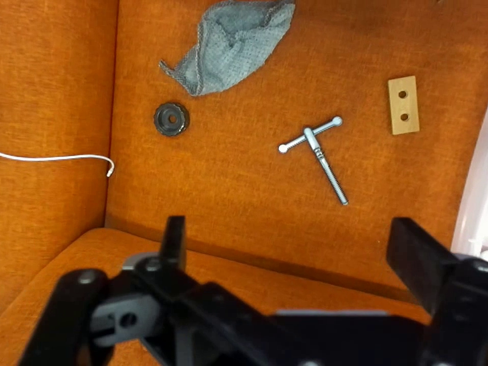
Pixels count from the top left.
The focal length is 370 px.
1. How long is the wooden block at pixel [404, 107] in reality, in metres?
about 0.088 m
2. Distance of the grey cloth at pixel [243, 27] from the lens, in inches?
about 24.8 in
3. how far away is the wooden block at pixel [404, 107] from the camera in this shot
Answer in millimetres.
about 598 mm
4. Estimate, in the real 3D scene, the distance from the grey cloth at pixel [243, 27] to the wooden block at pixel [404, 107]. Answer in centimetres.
about 29.4 cm
